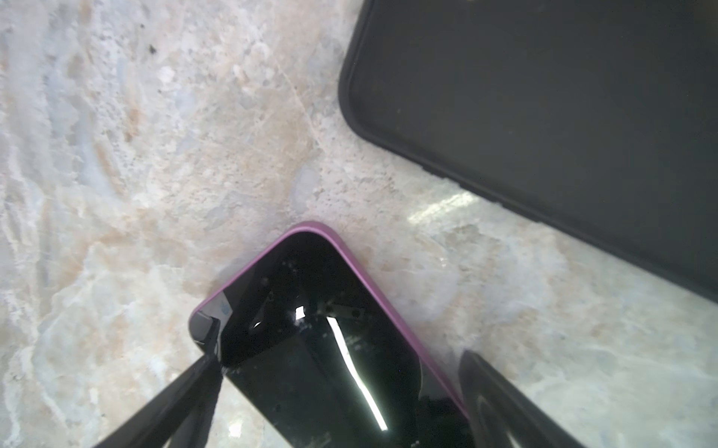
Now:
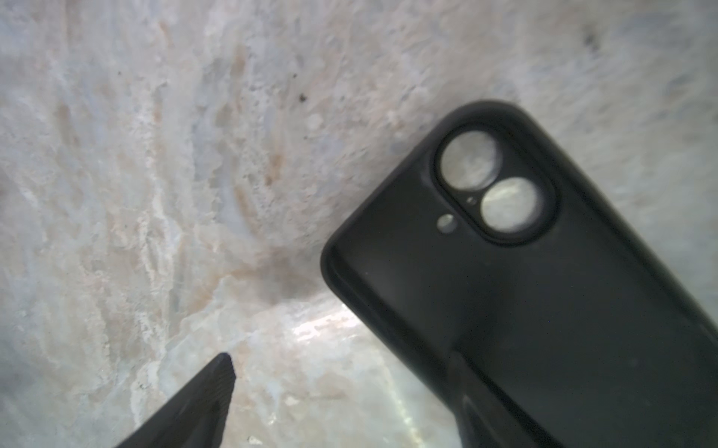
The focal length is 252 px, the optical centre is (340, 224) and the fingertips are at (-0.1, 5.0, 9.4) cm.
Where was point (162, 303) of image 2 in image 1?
[29, 278]
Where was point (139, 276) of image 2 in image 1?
[1, 248]
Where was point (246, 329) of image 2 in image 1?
[122, 302]
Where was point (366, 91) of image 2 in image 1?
[211, 45]
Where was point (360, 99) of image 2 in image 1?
[207, 52]
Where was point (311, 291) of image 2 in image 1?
[182, 255]
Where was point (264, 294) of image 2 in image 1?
[136, 261]
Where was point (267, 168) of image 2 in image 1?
[125, 124]
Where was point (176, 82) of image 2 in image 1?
[22, 27]
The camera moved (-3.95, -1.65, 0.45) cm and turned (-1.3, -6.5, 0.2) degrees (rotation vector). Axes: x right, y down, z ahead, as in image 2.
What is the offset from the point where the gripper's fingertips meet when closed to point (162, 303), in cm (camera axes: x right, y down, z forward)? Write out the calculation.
Same point in image 1: (29, 278)
Lens distortion: small
Corrected for the turn = (29, 278) rotated by (1.3, 6.5, -0.2) degrees = (94, 267)
Disparity in x = 94 − 162 = -68 px
Pixels from centre = 94 − 340 = -246 px
Depth = (focal length × move right − pixels from centre × move ahead) ÷ disparity = (252 × (-3.95) − (-246) × 0.45) ÷ (-68) = (-995.4 − (-110.7)) ÷ (-68) = -884.7 ÷ (-68) = 13.0 cm
Right of the camera ≈ -9.2 cm
Down from the camera ≈ 3.8 cm
From the fingertips = (right, down, depth) − fingertips = (-9.2, 3.8, 13.0) − (-0.1, 5.0, 9.4) = (-9.1, -1.2, 3.6) cm
Is that point where the fingertips would close? no
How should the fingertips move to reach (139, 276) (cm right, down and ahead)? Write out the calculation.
Same point in image 1: (1, 248)
Lens distortion: small
Corrected for the turn = (1, 248) rotated by (1.3, 6.5, -0.2) degrees = (71, 241)
Disparity in x = 71 − 139 = -68 px
Pixels from centre = 71 − 340 = -269 px
Depth = (focal length × move right − pixels from centre × move ahead) ÷ disparity = (252 × (-3.95) − (-269) × 0.45) ÷ (-68) = (-995.4 − (-121.05)) ÷ (-68) = -874.35 ÷ (-68) = 12.9 cm
Right of the camera ≈ -10.3 cm
Down from the camera ≈ 2.5 cm
From the fingertips = (right, down, depth) − fingertips = (-10.3, 2.5, 12.9) − (-0.1, 5.0, 9.4) = (-10.2, -2.5, 3.5) cm
Is that point where the fingertips would close? no
